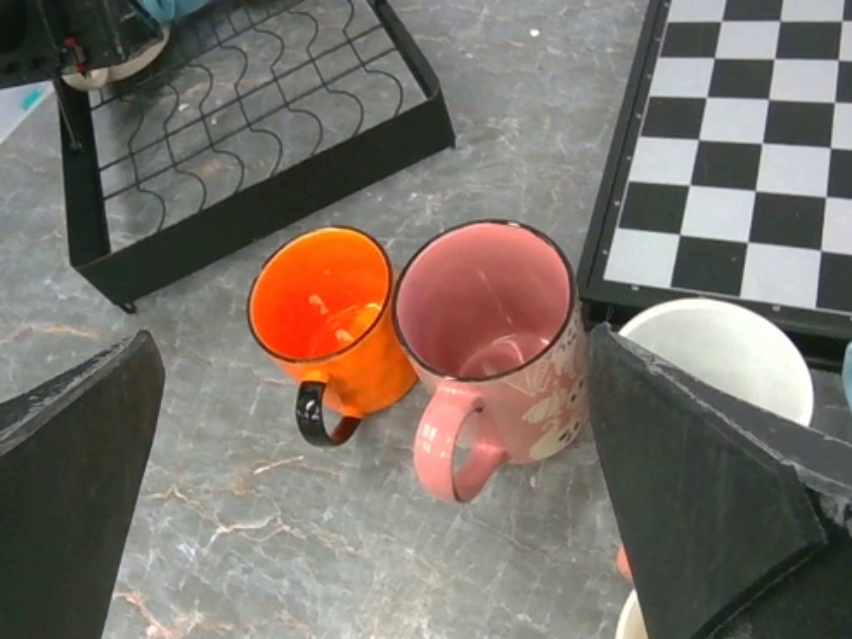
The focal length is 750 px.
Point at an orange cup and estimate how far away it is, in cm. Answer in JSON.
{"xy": [324, 283], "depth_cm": 46.9}
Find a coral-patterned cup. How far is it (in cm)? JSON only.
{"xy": [487, 317], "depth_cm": 41.8}
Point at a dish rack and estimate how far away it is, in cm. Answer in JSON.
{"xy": [283, 106], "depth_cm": 64.2}
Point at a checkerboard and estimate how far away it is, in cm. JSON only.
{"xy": [752, 184], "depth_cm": 42.8}
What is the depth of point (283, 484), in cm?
45.6
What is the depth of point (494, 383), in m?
0.325
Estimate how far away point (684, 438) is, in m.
0.101
